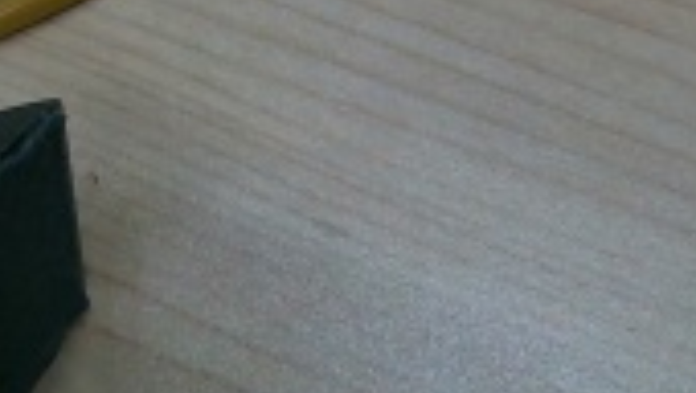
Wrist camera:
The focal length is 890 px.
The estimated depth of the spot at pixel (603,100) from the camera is 13.7cm.
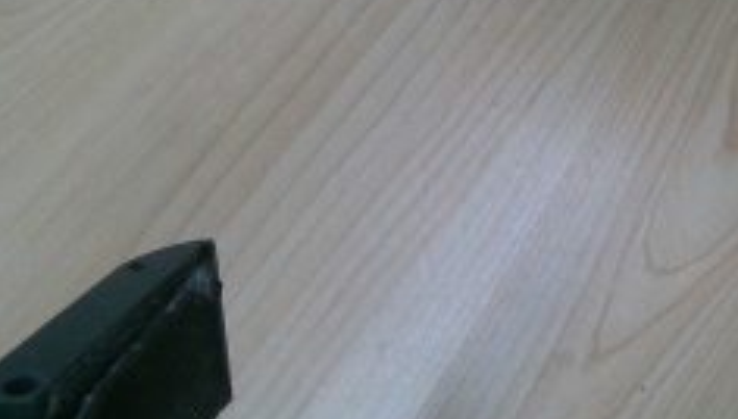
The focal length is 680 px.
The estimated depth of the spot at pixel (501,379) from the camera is 17.4cm.
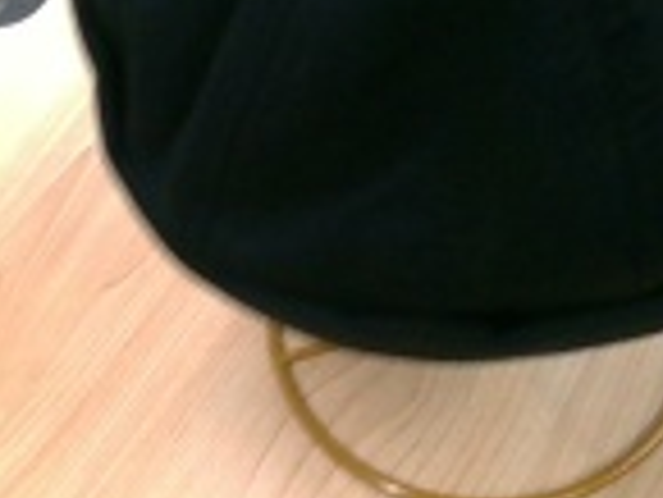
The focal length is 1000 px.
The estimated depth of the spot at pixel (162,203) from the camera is 20.8cm.
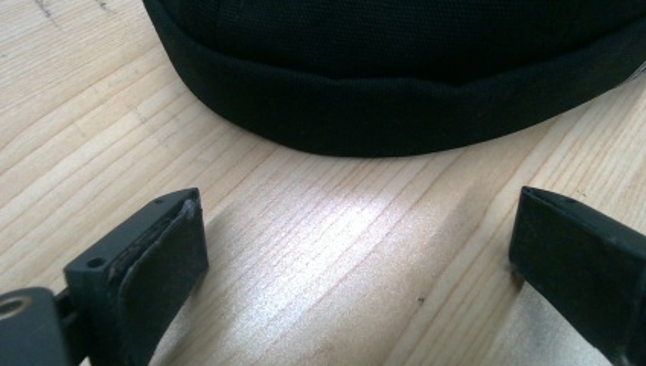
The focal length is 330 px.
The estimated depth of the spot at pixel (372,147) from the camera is 10.9cm.
